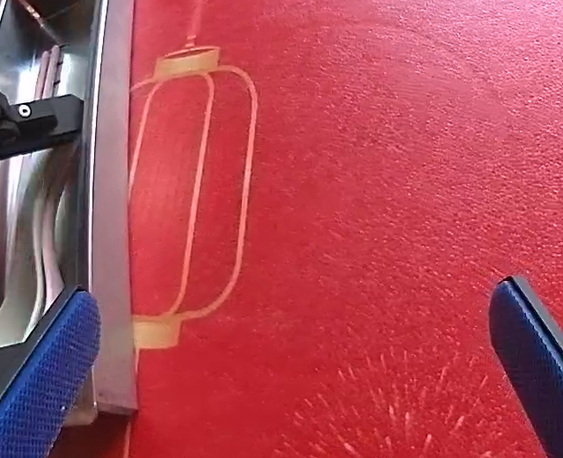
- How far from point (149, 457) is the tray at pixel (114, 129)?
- Approx. 15.1 cm.
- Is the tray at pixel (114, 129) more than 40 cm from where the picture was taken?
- No.
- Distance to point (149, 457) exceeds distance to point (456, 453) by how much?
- Approx. 3.4 cm.
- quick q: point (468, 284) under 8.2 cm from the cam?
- No.
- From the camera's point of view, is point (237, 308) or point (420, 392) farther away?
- Point (237, 308).
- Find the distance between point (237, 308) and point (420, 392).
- Approx. 7.9 cm.
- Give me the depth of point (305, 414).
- Approx. 19.3 cm.
